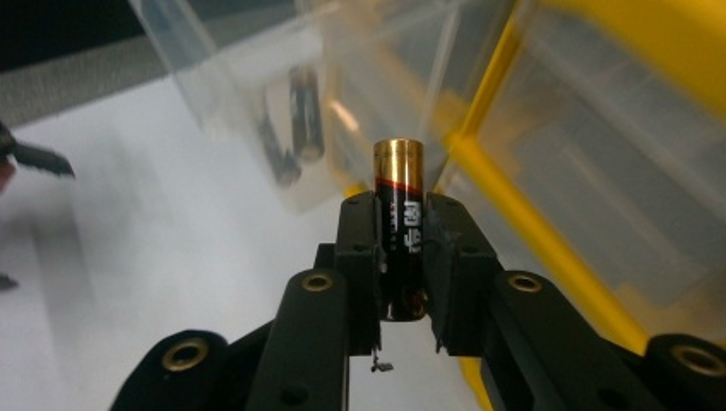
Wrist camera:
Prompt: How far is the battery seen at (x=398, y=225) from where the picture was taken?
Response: About 96 mm.

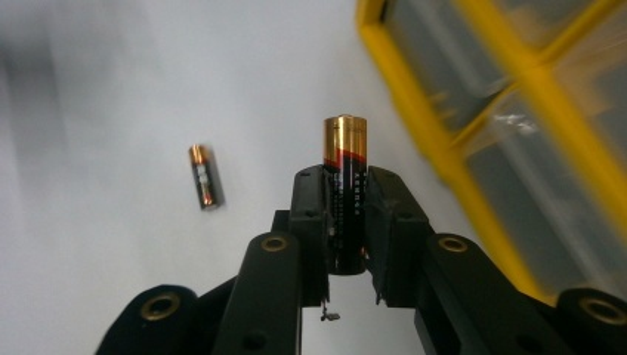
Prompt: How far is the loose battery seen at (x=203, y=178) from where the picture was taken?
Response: About 237 mm.

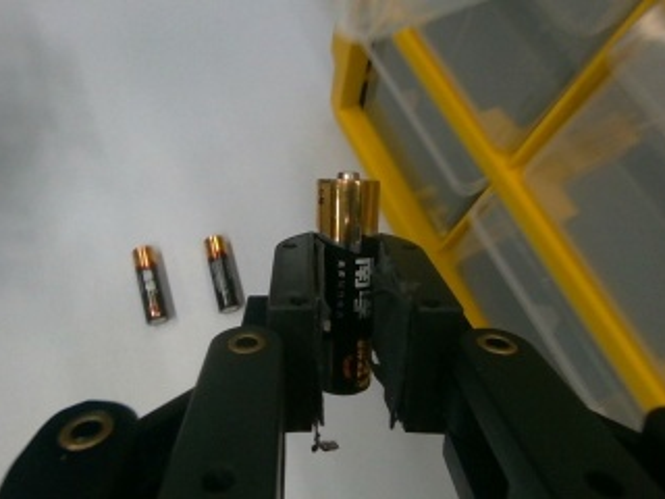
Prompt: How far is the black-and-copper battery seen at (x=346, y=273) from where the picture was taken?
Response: About 93 mm.

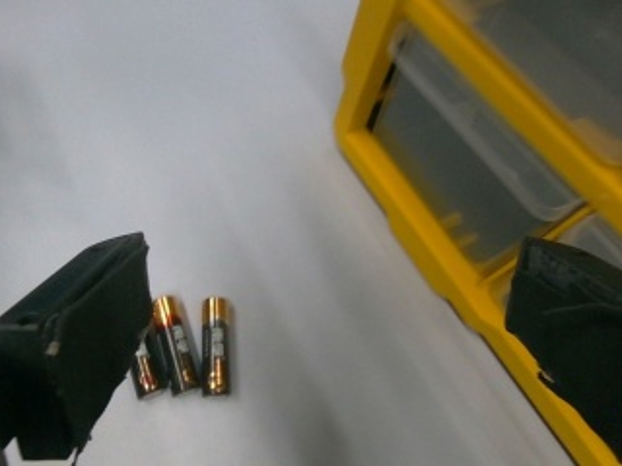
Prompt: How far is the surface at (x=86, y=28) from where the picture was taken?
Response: About 312 mm.

